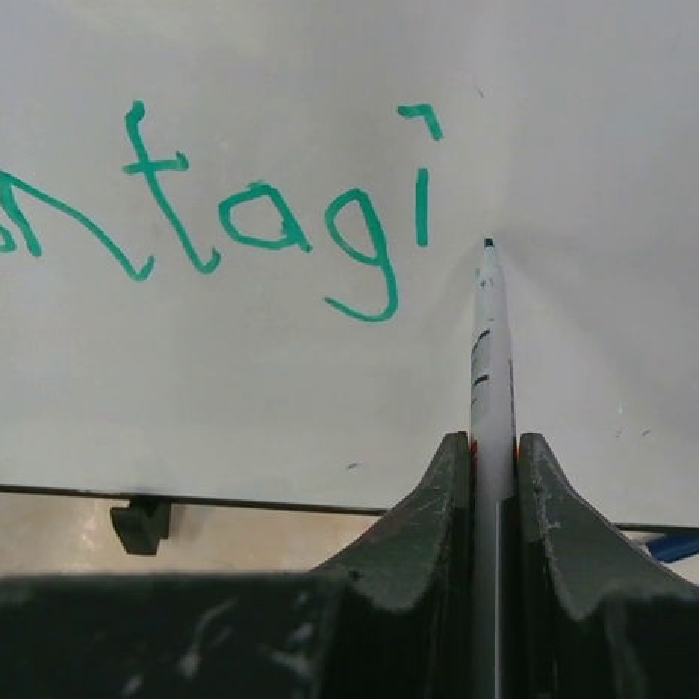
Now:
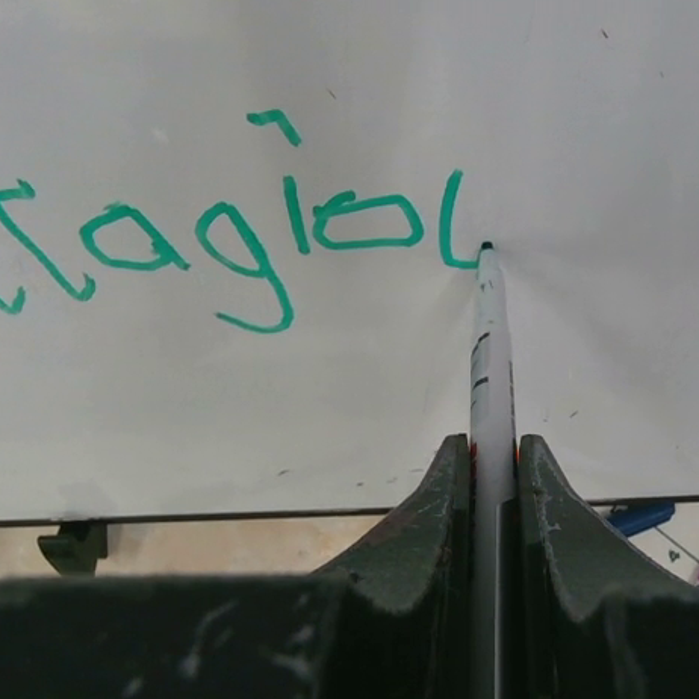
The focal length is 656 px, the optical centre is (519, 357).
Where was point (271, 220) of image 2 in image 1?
[398, 210]
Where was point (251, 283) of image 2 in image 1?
[365, 271]
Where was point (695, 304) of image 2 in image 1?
out of view
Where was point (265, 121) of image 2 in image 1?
[413, 115]
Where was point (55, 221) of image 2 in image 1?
[199, 194]
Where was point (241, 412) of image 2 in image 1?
[328, 398]
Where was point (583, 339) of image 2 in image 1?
[670, 348]
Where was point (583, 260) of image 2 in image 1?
[684, 268]
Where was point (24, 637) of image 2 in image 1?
on the gripper
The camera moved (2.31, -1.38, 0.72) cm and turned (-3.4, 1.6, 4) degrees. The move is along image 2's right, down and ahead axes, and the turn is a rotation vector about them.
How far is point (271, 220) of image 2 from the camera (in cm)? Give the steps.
Match in image 1: (398, 210)
Lens distortion: small
Without the rotation = (398, 210) rotated by (3.4, -1.6, -4) degrees = (365, 177)
Parallax in x = 365 − 271 = 94 px
Pixels from centre = 365 − 519 = -154 px
Depth = (focal length × move right − pixels from centre × move ahead) / parallax = (656 × 2.31 − (-154) × 0.72) / 94 = (1515.36 − (-110.88)) / 94 = 1626.24 / 94 = 17.3 cm
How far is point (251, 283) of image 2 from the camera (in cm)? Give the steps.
Match in image 1: (365, 271)
Lens distortion: small
Without the rotation = (365, 271) rotated by (3.4, -1.6, -4) degrees = (337, 242)
Parallax in x = 337 − 251 = 86 px
Pixels from centre = 337 − 519 = -182 px
Depth = (focal length × move right − pixels from centre × move ahead) / parallax = (656 × 2.31 − (-182) × 0.72) / 86 = (1515.36 − (-131.04)) / 86 = 1646.4 / 86 = 19.1 cm
